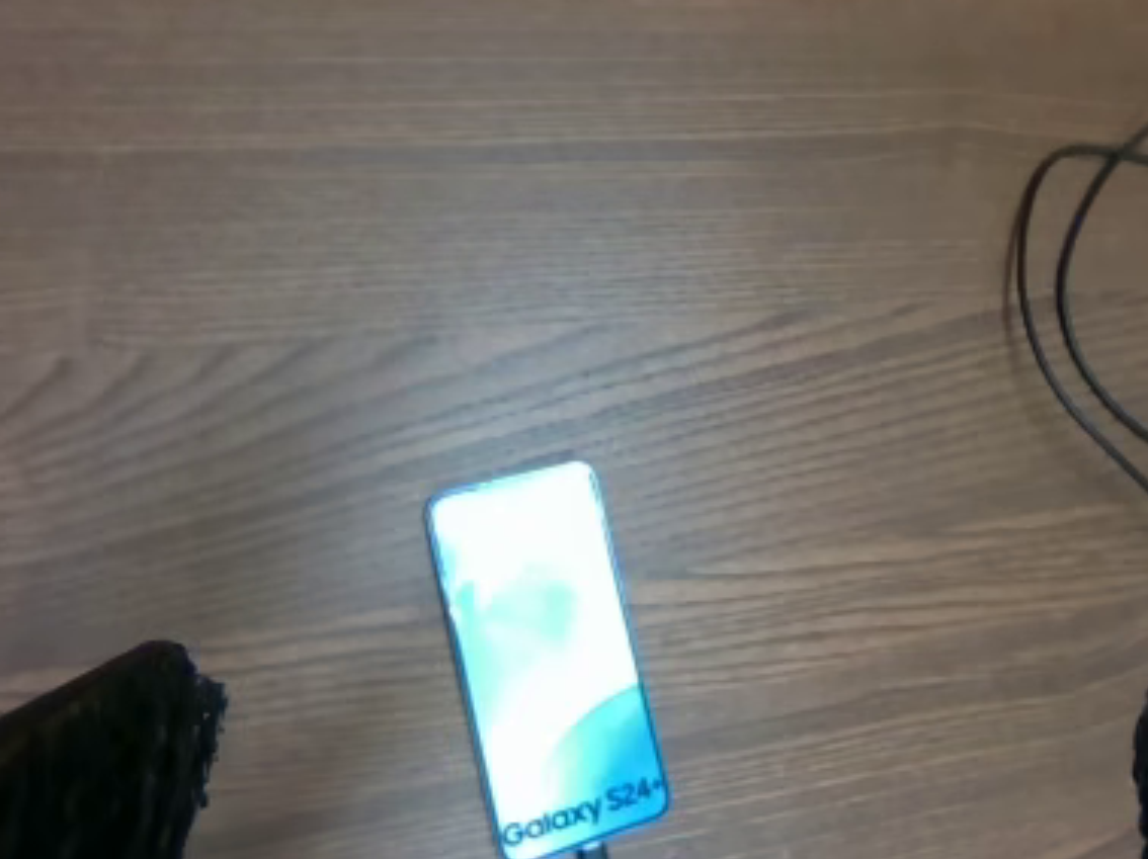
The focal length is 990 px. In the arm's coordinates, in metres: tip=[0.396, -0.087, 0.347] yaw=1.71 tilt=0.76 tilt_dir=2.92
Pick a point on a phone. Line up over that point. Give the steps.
Phone: pixel (520, 541)
Where the gripper would land: (418, 619)
Offset right in the image ≈ 0.041 m
Offset up in the image ≈ 0.034 m
Image right, in the arm's axes = (cos(yaw), sin(yaw)) = (cos(1.71), sin(1.71)) = (-0.139, 0.990)
Image up, in the arm's axes = (-sin(yaw), cos(yaw)) = (-0.990, -0.139)
Move = offset right · image right + offset up · image up = 0.041 · (-0.139, 0.990) + 0.034 · (-0.990, -0.139) = (-0.039, 0.036) m
New position = tip + move = (0.396, -0.087) + (-0.039, 0.036) = (0.357, -0.051) m
Distance to move = √((-0.039)² + 0.036²) = 0.053 m
Already lined up (within 0.02 m)? 0.053 ≥ 0.02, so no
